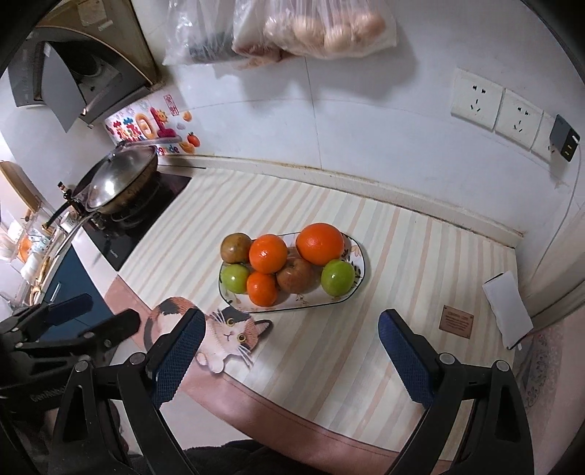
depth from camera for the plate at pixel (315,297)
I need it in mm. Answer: 389 mm
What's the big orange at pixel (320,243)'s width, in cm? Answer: 8.0 cm
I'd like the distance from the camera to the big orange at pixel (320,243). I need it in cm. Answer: 37.6 cm
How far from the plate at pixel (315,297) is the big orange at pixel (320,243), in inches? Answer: 3.8 in
